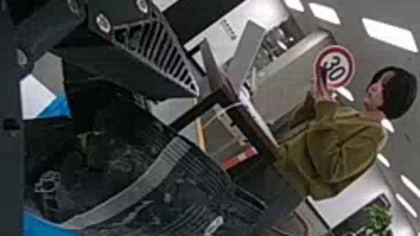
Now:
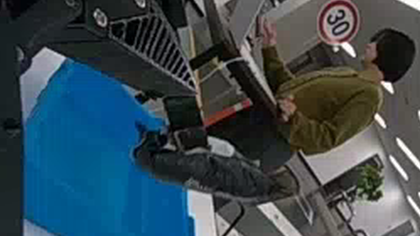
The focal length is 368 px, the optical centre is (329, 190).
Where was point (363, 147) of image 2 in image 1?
[369, 188]
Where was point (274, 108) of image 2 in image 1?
[276, 151]
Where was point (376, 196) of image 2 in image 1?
[387, 235]
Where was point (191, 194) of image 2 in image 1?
out of view
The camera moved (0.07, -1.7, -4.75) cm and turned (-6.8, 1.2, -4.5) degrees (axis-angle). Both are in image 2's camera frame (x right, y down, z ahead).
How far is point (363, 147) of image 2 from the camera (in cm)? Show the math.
In image 1: (369, 188)
Lens distortion: small
Without the rotation = (369, 188) rotated by (6.8, -1.2, 4.5) degrees = (363, 147)
Disparity in x = 363 − 363 = 0 px, too small to triangulate
Depth ≈ 756.2 cm
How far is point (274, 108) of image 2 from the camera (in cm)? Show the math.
In image 1: (276, 151)
Lens distortion: small
Without the rotation = (276, 151) rotated by (6.8, -1.2, 4.5) degrees = (272, 101)
Disparity in y = 101 − 108 = -7 px, too small to triangulate
Depth ≈ 145.9 cm
